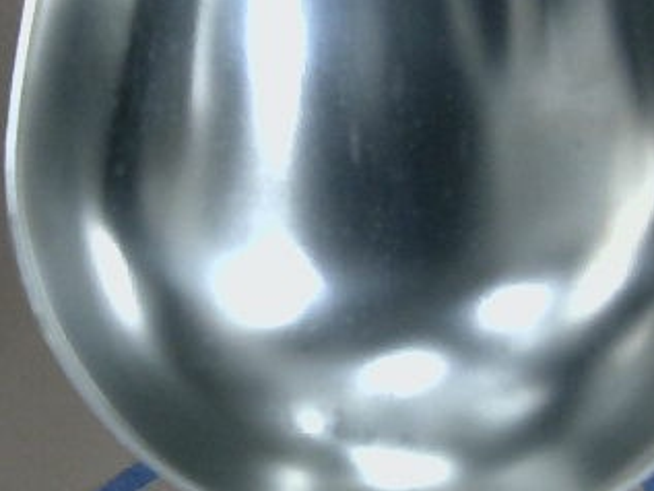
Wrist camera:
From the camera, how far is the spot at pixel (498, 483)?
It's 149 mm away.
What distance is the spot at pixel (7, 349) from the camera at?
Somewhere near 345 mm.
distance the spot at pixel (516, 345) and the spot at pixel (560, 359)
8 mm or so.
What distance separates the spot at pixel (516, 345) from the camera?
The depth is 161 mm.
